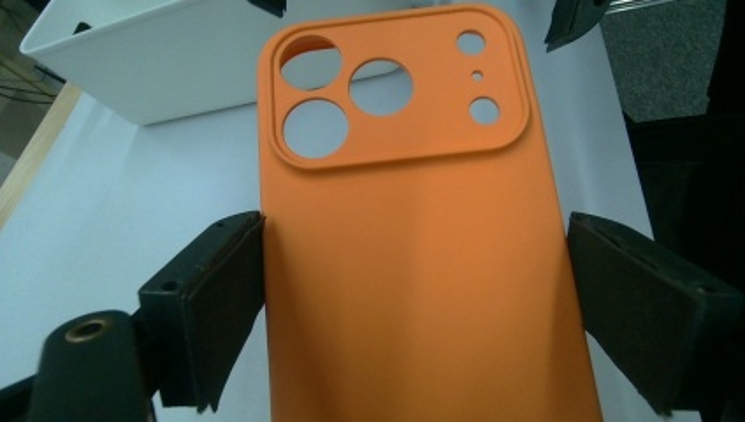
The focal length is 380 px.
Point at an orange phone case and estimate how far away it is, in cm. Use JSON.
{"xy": [426, 320], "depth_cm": 8.1}
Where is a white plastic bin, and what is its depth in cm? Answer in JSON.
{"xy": [162, 58], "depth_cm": 26.6}
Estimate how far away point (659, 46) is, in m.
0.948
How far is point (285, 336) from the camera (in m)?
0.082
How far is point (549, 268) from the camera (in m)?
0.083
